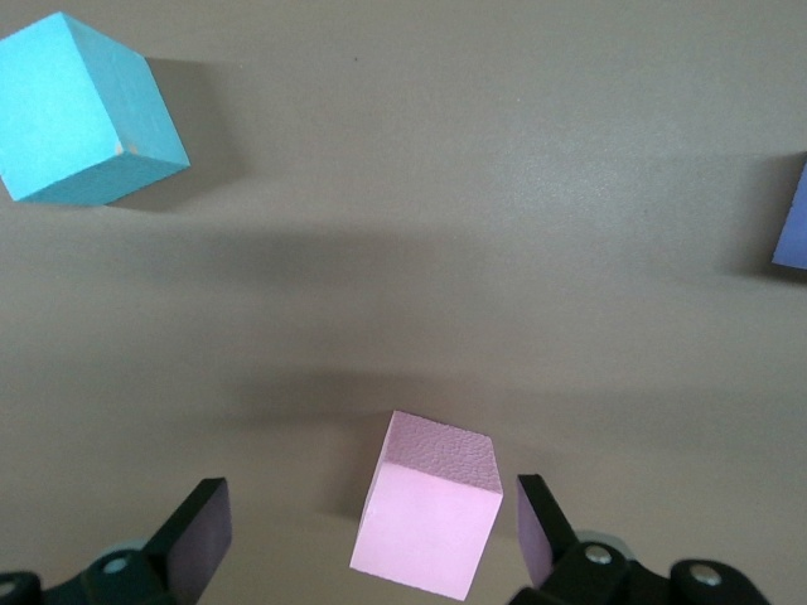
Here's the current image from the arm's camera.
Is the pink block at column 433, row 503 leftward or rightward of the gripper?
right

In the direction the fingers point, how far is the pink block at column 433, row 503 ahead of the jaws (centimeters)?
about 6.3 cm

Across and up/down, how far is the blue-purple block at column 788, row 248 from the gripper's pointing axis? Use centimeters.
20.8 cm right, 7.8 cm up

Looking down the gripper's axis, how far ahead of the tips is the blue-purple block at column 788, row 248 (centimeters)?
about 9.1 cm

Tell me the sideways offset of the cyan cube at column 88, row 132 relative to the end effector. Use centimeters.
12.7 cm left

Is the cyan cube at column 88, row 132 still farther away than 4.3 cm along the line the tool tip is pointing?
yep

